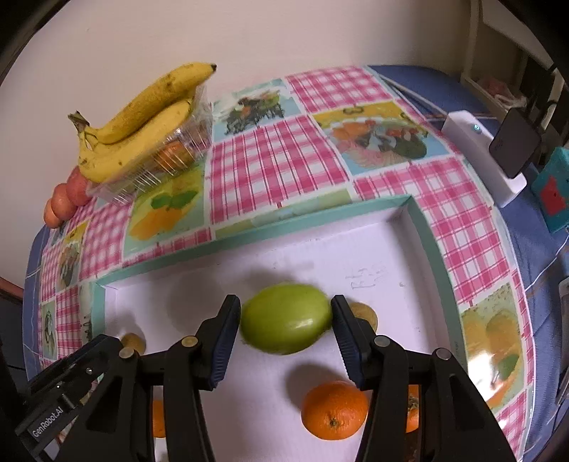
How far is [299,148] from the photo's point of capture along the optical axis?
193 millimetres

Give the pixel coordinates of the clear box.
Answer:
(170,152)

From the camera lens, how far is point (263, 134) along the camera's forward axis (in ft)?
0.73

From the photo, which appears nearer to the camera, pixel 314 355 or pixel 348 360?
pixel 348 360

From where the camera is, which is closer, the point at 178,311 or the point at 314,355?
the point at 314,355

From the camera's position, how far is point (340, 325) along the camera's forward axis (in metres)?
0.10

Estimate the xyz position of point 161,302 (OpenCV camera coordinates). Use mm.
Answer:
(-105, 51, 163)

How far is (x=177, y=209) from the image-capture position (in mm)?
198

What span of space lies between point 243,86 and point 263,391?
0.38m

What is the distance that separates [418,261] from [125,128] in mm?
326

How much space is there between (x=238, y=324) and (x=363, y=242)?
3.90 inches

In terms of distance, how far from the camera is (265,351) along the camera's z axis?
4.07 inches

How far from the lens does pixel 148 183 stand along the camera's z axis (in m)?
0.23

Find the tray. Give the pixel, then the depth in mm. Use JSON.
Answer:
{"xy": [253, 235], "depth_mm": 142}

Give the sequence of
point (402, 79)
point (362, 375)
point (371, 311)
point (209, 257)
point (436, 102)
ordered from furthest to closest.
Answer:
point (402, 79)
point (436, 102)
point (209, 257)
point (371, 311)
point (362, 375)

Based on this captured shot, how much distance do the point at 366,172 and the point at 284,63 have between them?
245 mm

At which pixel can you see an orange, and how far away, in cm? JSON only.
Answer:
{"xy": [334, 410], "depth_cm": 8.6}

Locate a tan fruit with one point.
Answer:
(364,314)

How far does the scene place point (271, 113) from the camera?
9.31 inches

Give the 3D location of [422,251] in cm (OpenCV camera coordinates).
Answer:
(9.3, 0.5, 12.4)

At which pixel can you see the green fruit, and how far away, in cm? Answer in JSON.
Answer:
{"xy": [287, 321], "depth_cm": 9.7}

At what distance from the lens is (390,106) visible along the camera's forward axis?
0.21m
